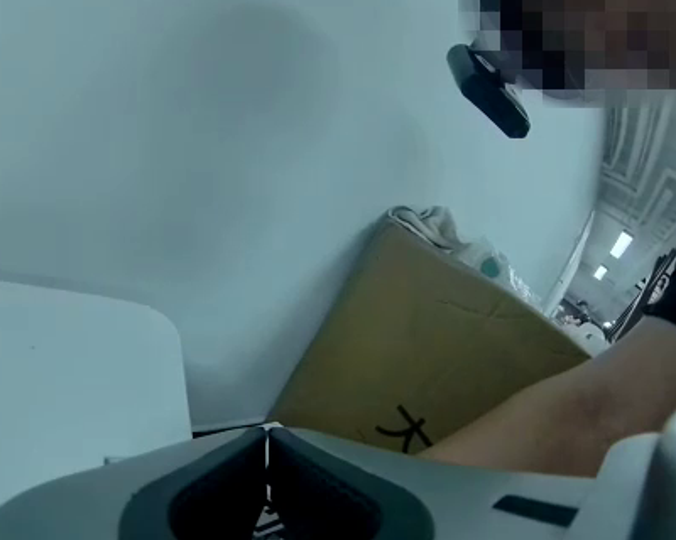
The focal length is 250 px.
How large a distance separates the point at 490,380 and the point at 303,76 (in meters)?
0.41

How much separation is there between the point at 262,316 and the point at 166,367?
26.8 centimetres

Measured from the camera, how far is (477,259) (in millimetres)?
435

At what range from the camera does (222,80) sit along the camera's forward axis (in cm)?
22.4

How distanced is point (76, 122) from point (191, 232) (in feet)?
0.58

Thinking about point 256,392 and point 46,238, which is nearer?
point 46,238

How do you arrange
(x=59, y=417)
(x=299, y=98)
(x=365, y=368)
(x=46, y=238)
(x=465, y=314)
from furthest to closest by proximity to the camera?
(x=365, y=368) → (x=465, y=314) → (x=299, y=98) → (x=46, y=238) → (x=59, y=417)

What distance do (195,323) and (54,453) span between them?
29.7cm

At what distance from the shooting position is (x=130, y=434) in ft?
0.29

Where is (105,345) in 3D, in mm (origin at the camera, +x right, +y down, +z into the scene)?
(-153, 48, 120)

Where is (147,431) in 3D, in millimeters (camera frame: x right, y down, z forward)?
(-99, 88, 96)

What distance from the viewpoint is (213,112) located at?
0.769 ft

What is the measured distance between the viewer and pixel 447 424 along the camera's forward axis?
0.949ft

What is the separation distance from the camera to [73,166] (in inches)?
6.44

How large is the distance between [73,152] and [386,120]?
0.40 m

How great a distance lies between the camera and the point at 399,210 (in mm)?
459

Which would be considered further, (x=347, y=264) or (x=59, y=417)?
(x=347, y=264)

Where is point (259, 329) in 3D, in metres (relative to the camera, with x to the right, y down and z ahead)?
(-0.133, 0.103, 0.414)

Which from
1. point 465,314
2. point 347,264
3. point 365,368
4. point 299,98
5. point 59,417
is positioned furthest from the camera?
point 347,264

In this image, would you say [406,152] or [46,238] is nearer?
[46,238]

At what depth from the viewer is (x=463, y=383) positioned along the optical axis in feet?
0.96

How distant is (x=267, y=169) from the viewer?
30.3 centimetres
